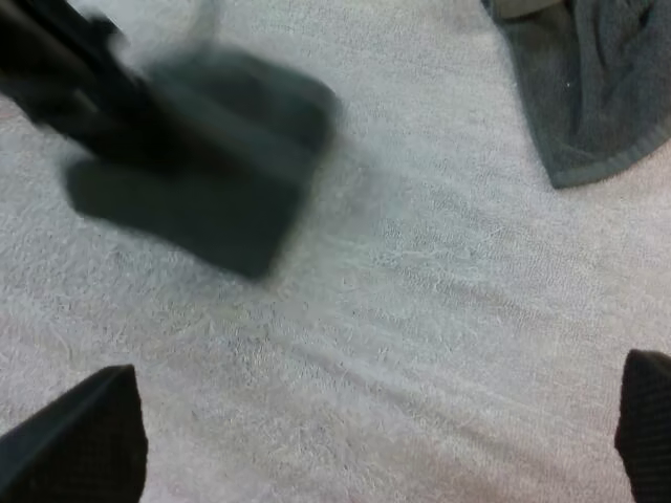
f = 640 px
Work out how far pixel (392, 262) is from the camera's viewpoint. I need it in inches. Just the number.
17.7
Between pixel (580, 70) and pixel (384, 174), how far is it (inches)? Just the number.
6.6
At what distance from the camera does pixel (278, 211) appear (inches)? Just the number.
18.6
